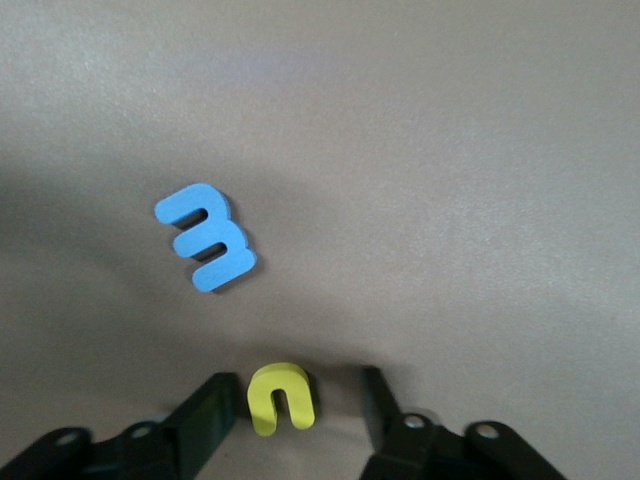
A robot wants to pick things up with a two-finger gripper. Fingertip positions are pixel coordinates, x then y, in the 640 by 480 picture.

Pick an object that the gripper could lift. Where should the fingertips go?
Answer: [[223, 398], [338, 389]]

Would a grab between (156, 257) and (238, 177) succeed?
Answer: Yes

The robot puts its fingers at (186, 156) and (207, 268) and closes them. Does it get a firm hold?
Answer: No

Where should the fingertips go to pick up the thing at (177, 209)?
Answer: [[154, 264], [265, 204]]

